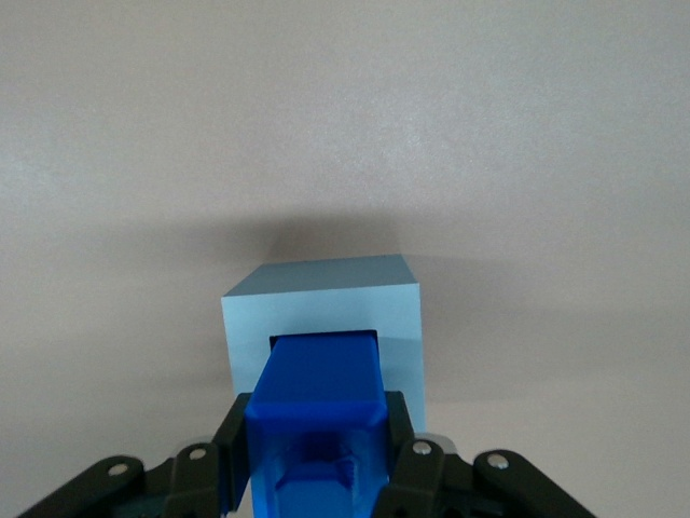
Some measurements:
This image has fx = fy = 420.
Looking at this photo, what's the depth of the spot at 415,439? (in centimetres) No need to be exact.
11 cm

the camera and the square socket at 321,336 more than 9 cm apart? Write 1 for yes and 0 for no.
1

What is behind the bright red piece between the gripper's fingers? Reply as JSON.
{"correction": "The piece between the fingers is blue, not red.", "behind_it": "a light blue block with an opening"}

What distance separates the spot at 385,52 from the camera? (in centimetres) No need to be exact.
24 cm

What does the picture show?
A black gripper holds a dark blue piece at the opening of a light blue block against a plain grey surface.

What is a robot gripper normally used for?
It is used to grasp, hold and move objects.

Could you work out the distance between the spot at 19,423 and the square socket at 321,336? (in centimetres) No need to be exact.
25 cm

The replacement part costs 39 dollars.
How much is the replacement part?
39 dollars

